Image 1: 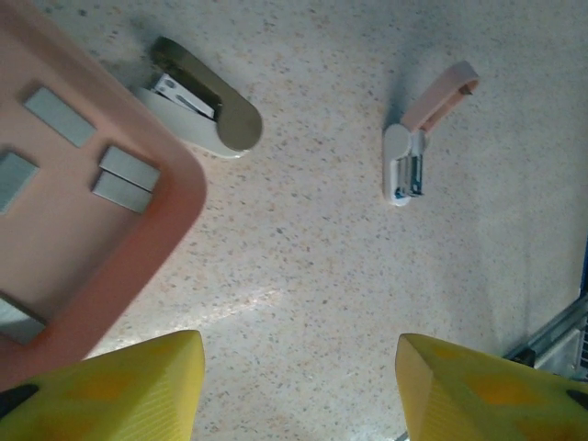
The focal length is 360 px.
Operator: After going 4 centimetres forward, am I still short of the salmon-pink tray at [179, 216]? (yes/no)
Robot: yes
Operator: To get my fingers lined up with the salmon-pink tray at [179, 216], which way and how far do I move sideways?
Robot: 5.8 centimetres to the left, more or less.
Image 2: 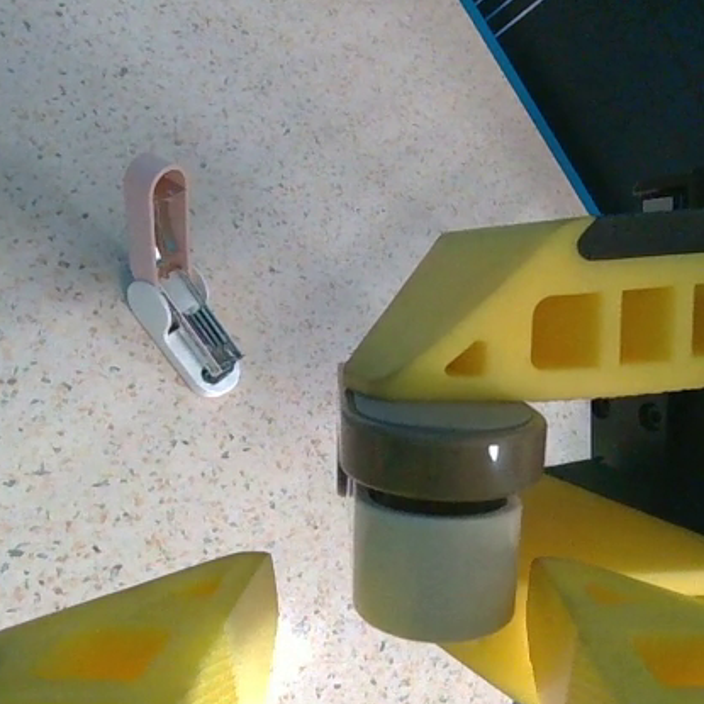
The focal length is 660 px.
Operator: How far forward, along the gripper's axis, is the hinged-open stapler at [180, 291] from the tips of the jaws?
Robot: 21.1 centimetres along the approach axis.
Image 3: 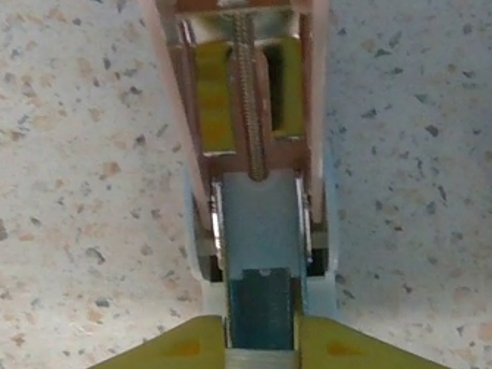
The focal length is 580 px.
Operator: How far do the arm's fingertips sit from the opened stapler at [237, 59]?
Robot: 4.7 centimetres away.
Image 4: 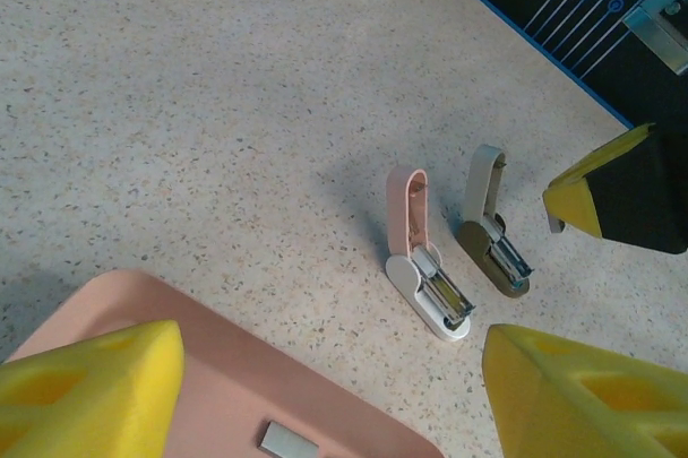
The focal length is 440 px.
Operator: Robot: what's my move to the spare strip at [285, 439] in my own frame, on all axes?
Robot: Roughly 2.1 centimetres to the left, 12.7 centimetres down and 6.2 centimetres forward.
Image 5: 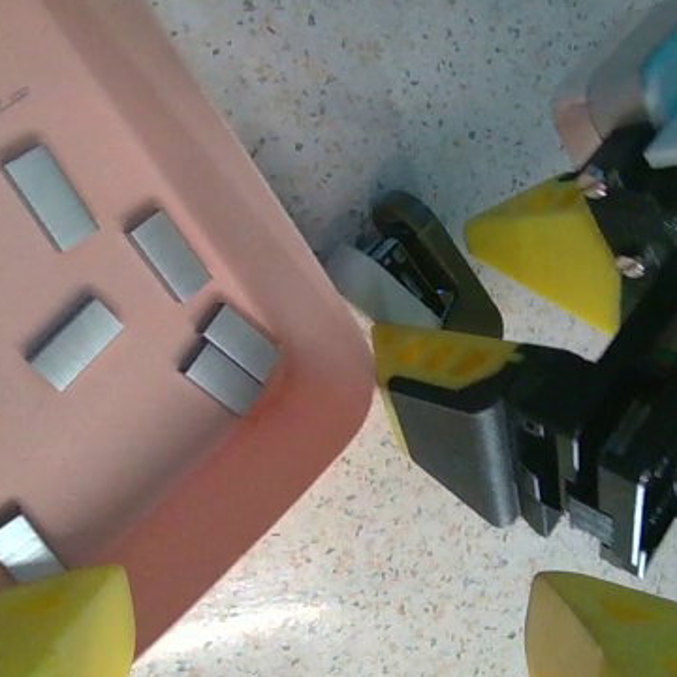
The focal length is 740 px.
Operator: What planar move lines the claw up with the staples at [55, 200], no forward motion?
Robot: Jog 7.5 centimetres to the left and 1.6 centimetres up.
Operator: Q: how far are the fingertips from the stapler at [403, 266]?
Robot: The stapler at [403, 266] is 16.1 centimetres away.
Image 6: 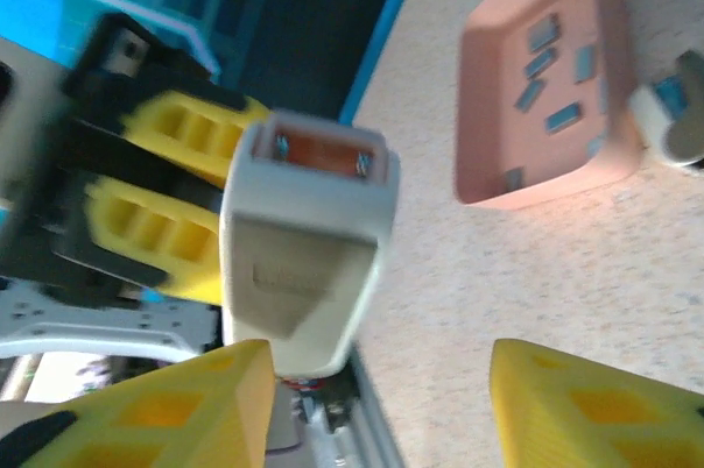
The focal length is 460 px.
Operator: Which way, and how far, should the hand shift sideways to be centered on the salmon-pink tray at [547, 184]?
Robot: My estimate is 10.5 centimetres to the right.
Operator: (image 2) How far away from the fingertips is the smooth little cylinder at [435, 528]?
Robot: I'd put it at 1.6 centimetres.
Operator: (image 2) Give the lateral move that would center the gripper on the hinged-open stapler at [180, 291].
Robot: 10.2 centimetres to the left, more or less.
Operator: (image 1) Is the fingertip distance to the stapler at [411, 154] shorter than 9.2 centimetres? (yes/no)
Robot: no
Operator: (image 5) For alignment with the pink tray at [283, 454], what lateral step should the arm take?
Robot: Just about 1.4 centimetres to the left.
